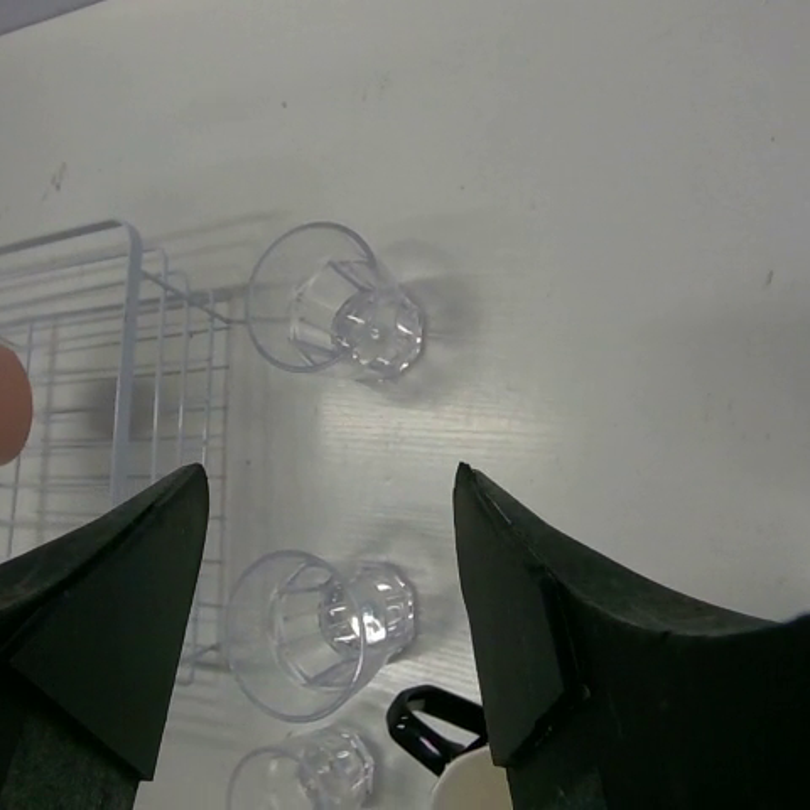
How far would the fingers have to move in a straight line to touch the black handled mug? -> 7.6 in
